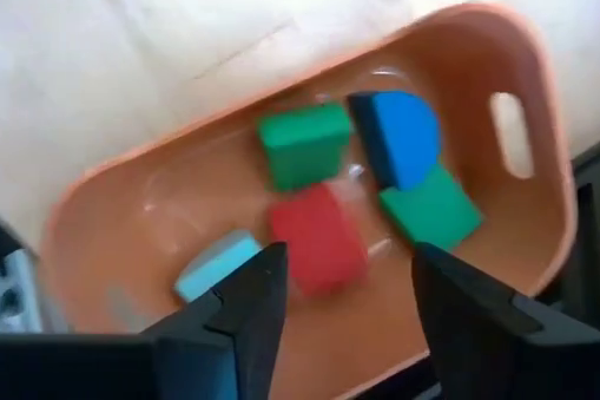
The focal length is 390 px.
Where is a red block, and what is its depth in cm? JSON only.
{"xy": [309, 223], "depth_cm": 15.5}
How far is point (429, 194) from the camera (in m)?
0.159
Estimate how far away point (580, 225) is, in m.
0.170
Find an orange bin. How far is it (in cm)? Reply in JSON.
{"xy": [160, 201], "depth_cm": 15.8}
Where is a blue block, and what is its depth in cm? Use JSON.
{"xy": [394, 116], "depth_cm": 13.9}
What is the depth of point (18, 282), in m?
0.152
